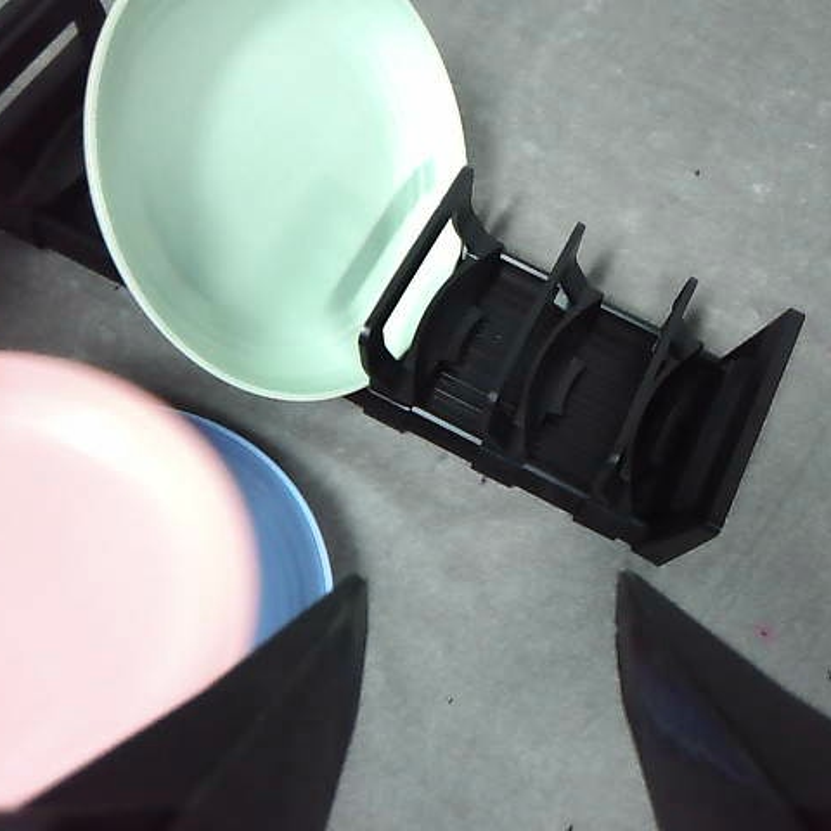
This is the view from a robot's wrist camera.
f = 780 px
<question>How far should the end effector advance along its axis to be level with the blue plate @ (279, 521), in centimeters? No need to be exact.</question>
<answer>Still 21 cm.</answer>
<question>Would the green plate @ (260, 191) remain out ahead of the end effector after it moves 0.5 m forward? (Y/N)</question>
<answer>N</answer>
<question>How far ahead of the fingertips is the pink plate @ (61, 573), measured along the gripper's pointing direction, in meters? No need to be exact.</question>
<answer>The pink plate @ (61, 573) is 0.15 m ahead.</answer>
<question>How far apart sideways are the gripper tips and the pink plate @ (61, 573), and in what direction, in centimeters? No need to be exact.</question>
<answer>About 16 cm left, I think.</answer>
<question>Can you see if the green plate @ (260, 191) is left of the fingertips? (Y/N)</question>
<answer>Y</answer>
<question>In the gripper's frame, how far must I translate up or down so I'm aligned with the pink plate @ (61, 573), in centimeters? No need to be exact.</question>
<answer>The up/down offset of the pink plate @ (61, 573) from the tool axis, in gripper coordinates, is 9 cm down.</answer>
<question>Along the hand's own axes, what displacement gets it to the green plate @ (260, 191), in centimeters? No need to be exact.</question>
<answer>It's 10 cm left, 4 cm up and 26 cm forward.</answer>
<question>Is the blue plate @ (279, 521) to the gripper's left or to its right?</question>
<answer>From what I can see, left.</answer>
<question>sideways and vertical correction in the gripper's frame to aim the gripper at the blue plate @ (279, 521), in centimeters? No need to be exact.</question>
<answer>The sideways and vertical offset from the gripper's axis to the blue plate @ (279, 521) is 10 cm left and 11 cm down.</answer>
